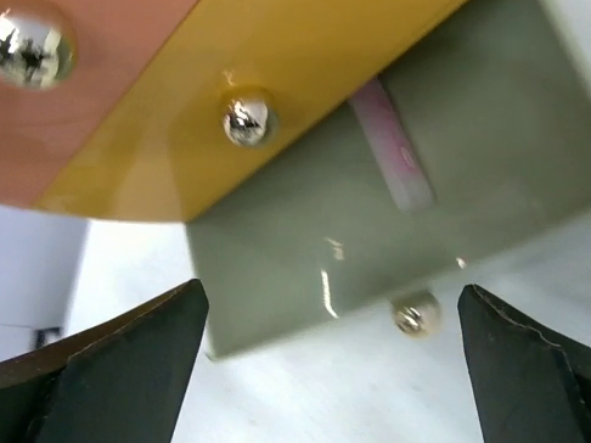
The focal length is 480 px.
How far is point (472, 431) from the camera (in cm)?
26.4
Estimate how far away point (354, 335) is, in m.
0.316
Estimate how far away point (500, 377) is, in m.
0.115
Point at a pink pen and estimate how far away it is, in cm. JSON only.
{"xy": [394, 151], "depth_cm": 25.7}
